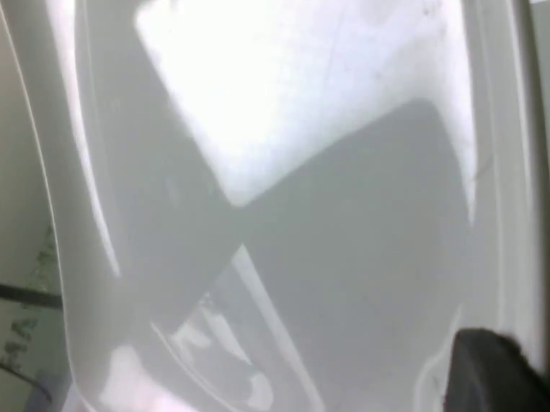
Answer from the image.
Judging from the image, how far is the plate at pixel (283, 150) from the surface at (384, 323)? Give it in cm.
6.2 cm
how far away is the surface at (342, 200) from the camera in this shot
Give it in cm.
19.0 cm
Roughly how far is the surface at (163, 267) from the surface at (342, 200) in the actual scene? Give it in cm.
9.1 cm
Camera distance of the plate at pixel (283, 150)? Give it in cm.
20.5 cm
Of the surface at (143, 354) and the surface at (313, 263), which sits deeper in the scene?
the surface at (143, 354)
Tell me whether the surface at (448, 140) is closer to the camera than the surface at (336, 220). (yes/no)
yes
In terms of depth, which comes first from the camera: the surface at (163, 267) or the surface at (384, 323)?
the surface at (384, 323)
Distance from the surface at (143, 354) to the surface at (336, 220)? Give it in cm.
10.8 cm
